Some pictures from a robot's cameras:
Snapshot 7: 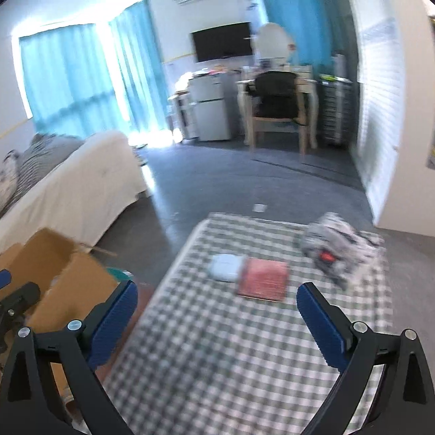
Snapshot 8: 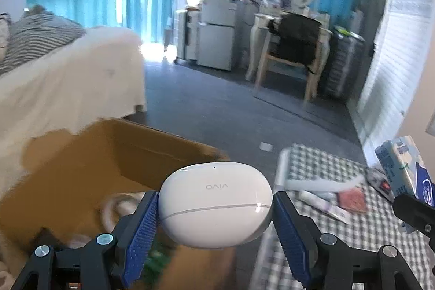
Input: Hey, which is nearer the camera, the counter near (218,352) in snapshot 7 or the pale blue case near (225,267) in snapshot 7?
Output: The counter.
